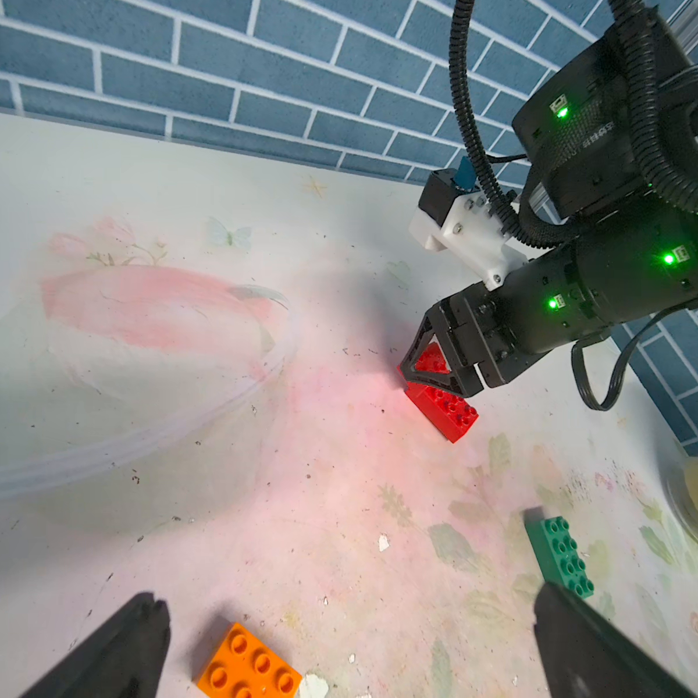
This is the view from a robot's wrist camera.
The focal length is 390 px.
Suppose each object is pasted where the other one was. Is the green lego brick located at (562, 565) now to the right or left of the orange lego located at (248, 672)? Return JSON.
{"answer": "left"}

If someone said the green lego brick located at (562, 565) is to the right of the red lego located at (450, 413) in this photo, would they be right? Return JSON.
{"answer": "yes"}

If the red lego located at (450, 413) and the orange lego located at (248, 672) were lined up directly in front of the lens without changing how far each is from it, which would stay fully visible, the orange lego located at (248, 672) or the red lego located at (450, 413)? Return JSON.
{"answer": "the orange lego"}

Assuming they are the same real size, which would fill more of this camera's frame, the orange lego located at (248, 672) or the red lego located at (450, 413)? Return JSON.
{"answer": "the orange lego"}

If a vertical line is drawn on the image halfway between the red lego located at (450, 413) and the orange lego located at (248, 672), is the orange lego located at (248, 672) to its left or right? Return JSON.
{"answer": "left"}

